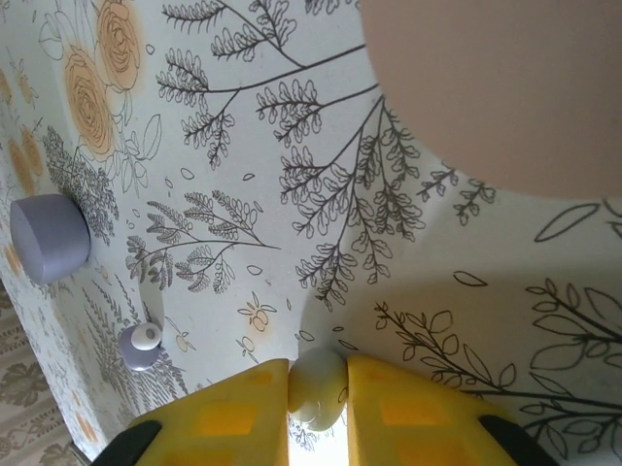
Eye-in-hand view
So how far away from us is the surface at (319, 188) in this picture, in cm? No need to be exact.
8cm.

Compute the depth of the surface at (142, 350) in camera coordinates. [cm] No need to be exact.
It's about 17cm away.

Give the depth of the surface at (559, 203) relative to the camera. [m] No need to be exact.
That's 0.05m.

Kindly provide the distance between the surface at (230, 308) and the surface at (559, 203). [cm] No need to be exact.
Straight line: 10cm.

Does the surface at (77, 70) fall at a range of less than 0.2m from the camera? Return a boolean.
True

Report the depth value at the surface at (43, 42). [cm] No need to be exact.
Depth: 16cm.

